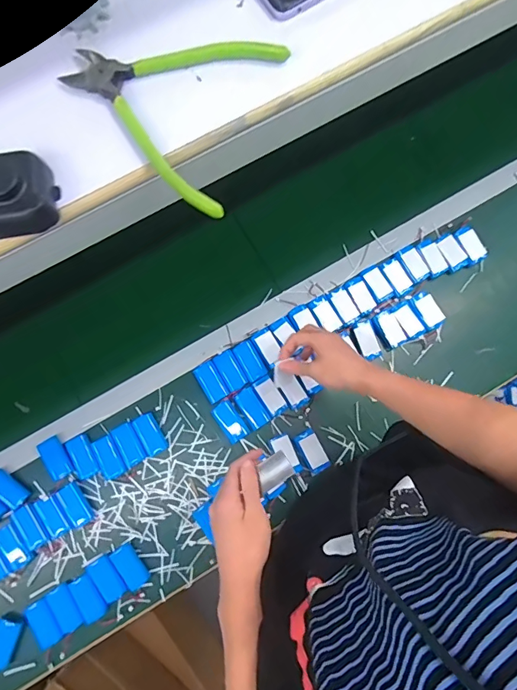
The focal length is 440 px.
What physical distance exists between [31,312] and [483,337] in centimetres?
81.6

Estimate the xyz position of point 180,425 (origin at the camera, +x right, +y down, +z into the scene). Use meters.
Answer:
(-0.132, 0.134, 0.746)

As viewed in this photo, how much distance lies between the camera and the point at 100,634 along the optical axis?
0.677 meters

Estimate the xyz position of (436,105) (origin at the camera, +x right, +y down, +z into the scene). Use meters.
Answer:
(0.404, -0.543, 1.006)

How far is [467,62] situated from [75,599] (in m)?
1.262

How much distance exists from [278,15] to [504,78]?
0.908 metres

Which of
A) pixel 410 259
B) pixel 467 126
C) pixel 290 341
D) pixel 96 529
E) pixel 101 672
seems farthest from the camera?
pixel 467 126

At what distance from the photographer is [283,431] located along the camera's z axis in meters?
0.752

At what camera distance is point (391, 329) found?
0.768 m

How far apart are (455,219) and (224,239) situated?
1.450ft

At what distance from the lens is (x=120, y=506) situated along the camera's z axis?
2.360ft

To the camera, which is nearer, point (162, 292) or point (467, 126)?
point (162, 292)

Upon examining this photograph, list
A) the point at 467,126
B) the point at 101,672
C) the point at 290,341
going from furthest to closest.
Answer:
the point at 467,126, the point at 101,672, the point at 290,341

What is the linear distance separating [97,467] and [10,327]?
0.297m

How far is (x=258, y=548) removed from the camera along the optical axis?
480 mm

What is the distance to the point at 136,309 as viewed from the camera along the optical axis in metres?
0.893

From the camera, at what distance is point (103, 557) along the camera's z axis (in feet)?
2.299

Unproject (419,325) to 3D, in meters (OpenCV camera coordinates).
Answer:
(0.278, -0.033, 0.770)

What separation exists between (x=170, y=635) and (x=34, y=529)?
0.541 meters

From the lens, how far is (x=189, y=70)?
30.9cm

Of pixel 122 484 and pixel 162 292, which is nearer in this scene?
pixel 122 484

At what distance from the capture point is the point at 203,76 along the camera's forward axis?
311 millimetres

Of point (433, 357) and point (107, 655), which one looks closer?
point (433, 357)
